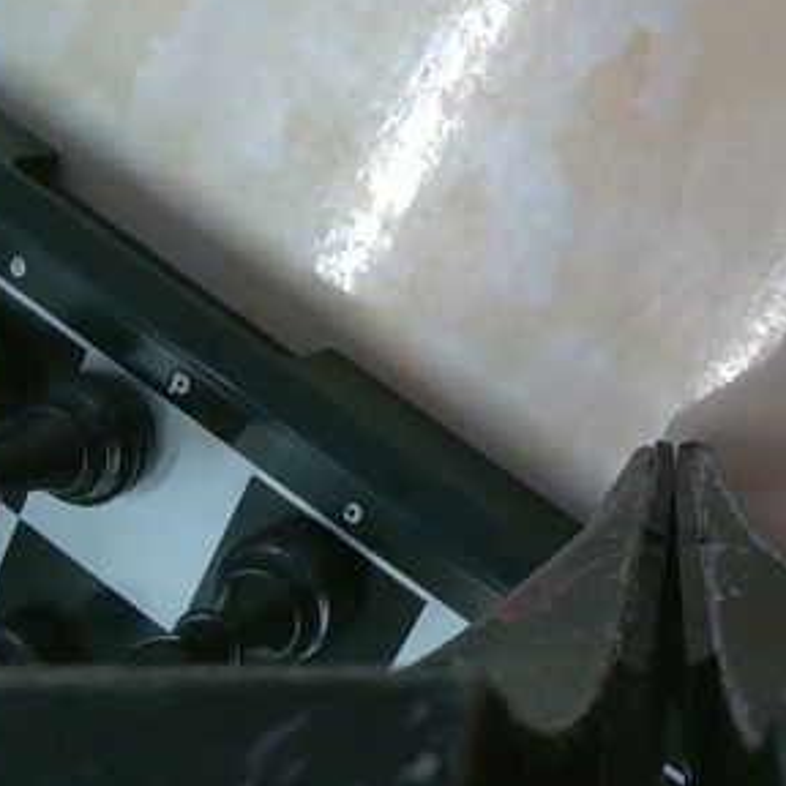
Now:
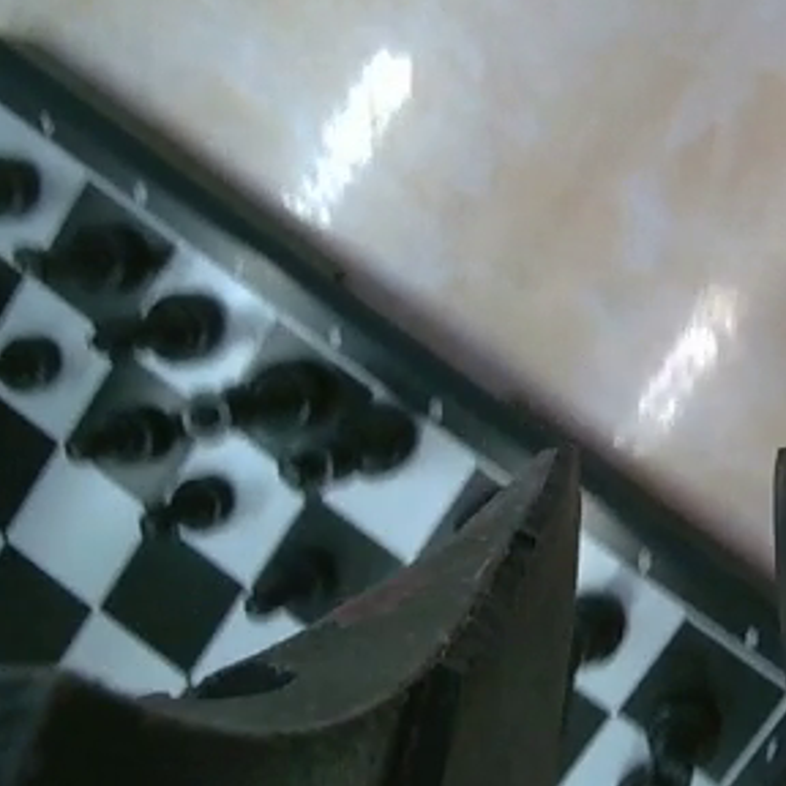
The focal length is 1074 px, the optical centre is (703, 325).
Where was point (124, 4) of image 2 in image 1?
out of view
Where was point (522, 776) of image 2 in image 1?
on the gripper
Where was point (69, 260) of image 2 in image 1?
out of view
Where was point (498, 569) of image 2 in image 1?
on the gripper
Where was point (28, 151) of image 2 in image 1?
out of view
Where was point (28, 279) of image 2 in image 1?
out of view
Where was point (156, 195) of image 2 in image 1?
out of view
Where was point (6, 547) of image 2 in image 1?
out of view
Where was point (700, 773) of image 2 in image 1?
out of view
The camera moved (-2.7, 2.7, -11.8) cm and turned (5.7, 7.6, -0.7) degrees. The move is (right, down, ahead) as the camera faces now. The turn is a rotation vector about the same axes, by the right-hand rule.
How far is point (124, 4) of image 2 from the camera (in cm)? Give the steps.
Match in image 1: out of view, so can't triangulate
Depth by eye ≈ 28.6 cm
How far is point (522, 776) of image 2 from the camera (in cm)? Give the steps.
Match in image 1: it moves with the camera, so can't triangulate
Depth by eye ≈ 9.4 cm
